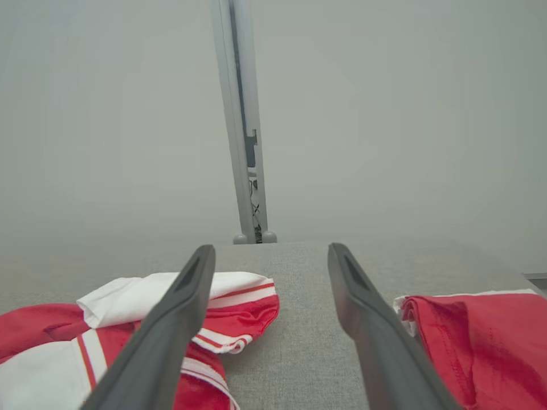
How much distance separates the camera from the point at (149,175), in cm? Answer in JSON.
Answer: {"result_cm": 68.4}
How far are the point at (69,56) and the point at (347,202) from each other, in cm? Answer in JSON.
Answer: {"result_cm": 69.4}
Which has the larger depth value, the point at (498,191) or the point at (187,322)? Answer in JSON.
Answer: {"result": "point at (498,191)"}
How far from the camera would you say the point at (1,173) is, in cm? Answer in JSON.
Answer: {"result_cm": 67.7}
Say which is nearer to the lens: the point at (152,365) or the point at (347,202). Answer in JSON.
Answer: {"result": "point at (152,365)"}
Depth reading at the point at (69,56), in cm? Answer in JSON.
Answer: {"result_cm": 59.0}
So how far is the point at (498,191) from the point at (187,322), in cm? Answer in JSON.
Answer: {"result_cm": 84.1}
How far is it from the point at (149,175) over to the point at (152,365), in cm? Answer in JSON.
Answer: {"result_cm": 69.3}
